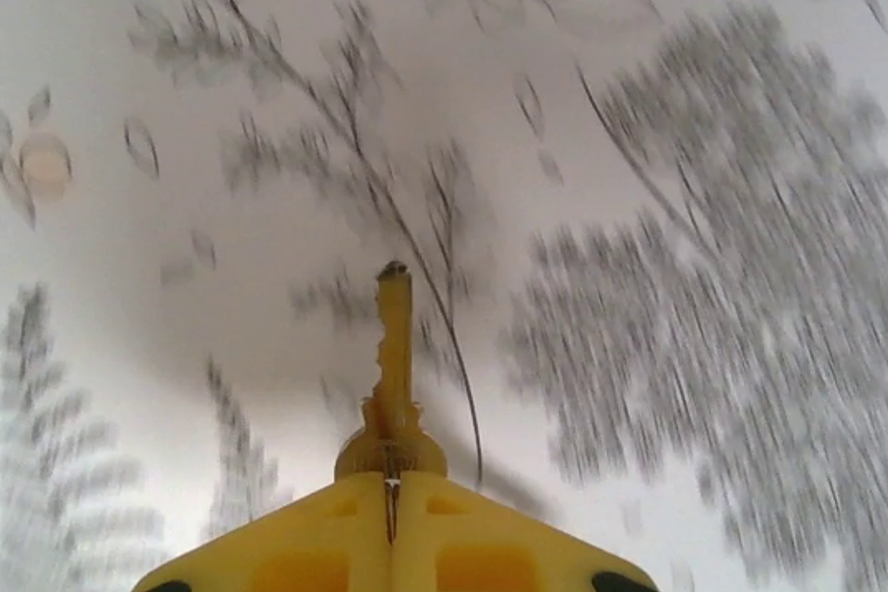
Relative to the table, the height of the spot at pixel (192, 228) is zero centimetres.
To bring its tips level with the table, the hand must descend two centimetres.
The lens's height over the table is ten centimetres.
